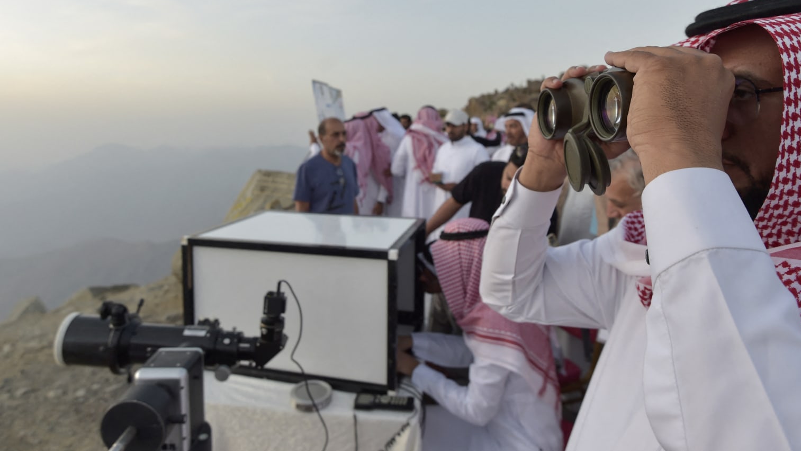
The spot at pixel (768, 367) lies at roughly 44.2 cm from the camera.
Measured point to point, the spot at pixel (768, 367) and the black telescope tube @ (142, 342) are 91.1 cm apart.
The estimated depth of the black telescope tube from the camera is 98.9 cm.
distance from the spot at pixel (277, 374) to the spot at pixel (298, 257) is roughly 27.2 cm
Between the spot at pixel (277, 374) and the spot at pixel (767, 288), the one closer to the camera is the spot at pixel (767, 288).
